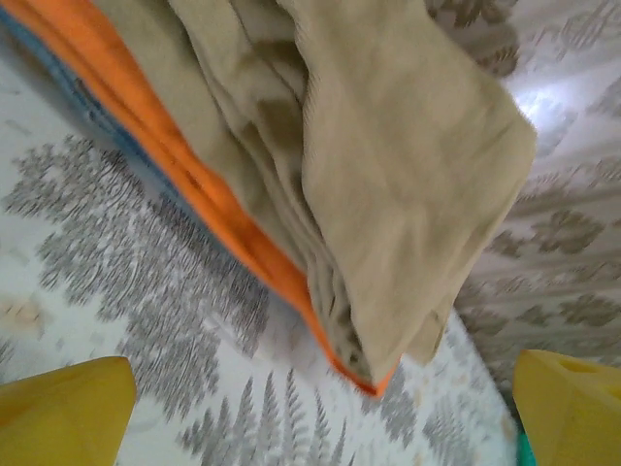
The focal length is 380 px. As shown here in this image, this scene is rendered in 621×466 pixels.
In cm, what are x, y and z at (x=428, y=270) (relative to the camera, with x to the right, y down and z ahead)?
(6.3, 2.0, 20.7)

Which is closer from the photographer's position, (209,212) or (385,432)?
(209,212)

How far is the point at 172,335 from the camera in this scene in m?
0.192

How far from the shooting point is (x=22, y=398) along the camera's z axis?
0.072m

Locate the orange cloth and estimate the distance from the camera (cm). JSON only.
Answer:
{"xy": [194, 175], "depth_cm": 16.9}

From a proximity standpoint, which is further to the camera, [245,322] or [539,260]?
[539,260]

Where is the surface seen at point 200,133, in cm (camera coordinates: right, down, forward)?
(-4.8, -4.2, 15.9)

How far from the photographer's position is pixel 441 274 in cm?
21.5

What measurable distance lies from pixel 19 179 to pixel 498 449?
2.187ft

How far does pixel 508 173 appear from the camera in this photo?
0.272m

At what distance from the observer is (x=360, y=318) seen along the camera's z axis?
0.170 meters

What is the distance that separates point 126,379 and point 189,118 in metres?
0.103

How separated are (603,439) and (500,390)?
698mm

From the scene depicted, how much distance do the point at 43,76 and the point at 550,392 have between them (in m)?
0.221

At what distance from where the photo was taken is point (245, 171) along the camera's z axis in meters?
0.167

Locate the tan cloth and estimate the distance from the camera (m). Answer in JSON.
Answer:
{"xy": [388, 146], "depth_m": 0.230}

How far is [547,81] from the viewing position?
0.336 m

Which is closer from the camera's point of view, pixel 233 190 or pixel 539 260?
pixel 233 190

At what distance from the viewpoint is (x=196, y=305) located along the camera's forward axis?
20.7 cm
